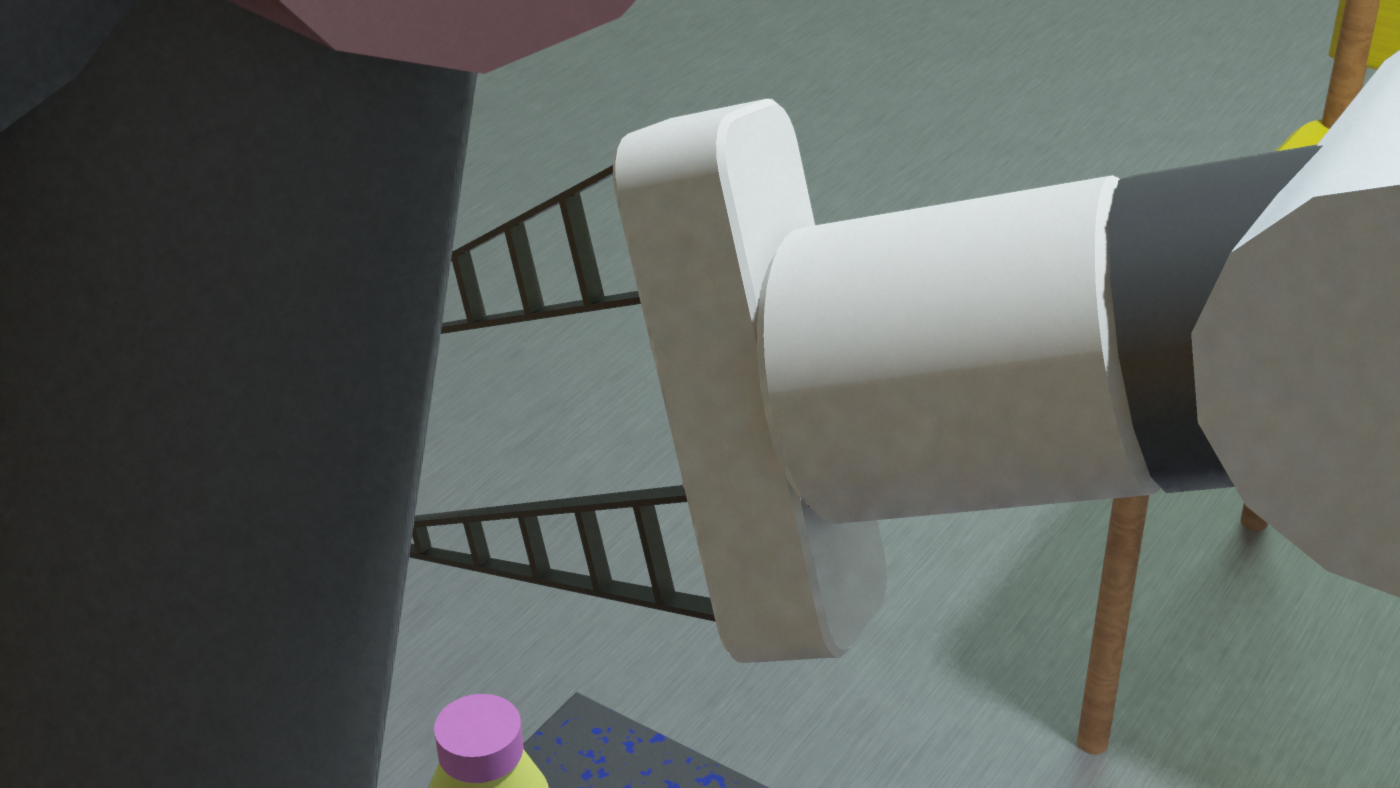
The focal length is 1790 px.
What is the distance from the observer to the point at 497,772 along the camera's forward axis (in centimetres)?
61.7

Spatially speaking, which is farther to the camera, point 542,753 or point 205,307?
point 542,753

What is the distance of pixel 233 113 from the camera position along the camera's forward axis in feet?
0.644

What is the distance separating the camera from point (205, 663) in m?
0.224

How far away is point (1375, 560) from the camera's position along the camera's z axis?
35.1 cm

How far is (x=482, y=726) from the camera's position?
621 millimetres

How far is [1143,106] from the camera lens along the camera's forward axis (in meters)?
2.647

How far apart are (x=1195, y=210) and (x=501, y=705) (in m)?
0.351

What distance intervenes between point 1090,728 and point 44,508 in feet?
4.810

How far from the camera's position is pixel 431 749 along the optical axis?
1622 millimetres

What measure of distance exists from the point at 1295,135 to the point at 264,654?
4.903ft

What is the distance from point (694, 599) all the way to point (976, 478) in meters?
0.099

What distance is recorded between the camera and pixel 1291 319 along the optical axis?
33.5cm

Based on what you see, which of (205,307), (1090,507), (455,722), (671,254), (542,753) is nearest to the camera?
(205,307)

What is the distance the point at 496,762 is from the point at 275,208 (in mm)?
438

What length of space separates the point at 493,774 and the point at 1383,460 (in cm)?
36.3

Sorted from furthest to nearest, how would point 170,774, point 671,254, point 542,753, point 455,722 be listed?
point 542,753 > point 455,722 > point 671,254 > point 170,774

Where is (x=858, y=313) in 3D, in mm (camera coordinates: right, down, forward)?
(34, -17, 383)

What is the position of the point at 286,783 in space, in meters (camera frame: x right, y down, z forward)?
(-0.056, 0.052, 0.241)

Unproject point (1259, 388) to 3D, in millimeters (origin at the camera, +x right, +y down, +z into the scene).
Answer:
(108, -1, 346)

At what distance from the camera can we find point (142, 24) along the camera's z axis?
19.0 centimetres

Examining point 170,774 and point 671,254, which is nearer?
point 170,774

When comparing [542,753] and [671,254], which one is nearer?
[671,254]
